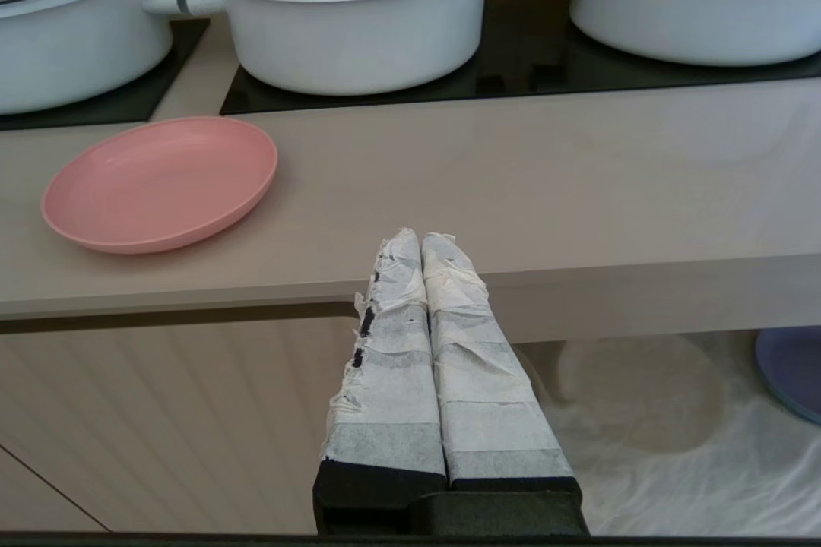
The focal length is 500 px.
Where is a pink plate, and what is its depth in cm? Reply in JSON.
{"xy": [160, 183], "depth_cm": 45.9}
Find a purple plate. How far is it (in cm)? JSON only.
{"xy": [814, 371], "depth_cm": 72.3}
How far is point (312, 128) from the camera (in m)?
0.52
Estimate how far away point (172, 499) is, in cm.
61.8
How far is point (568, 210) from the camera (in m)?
0.41
